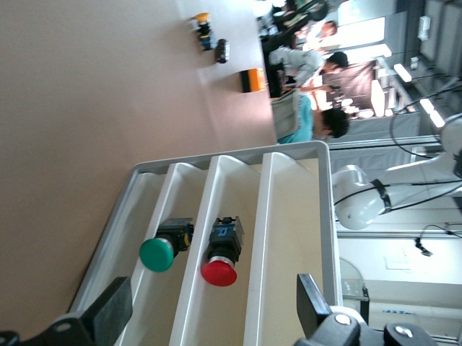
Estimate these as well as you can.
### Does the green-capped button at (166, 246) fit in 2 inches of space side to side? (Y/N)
Y

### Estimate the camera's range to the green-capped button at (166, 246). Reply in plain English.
The green-capped button at (166, 246) appears at a camera distance of 11.5 inches.

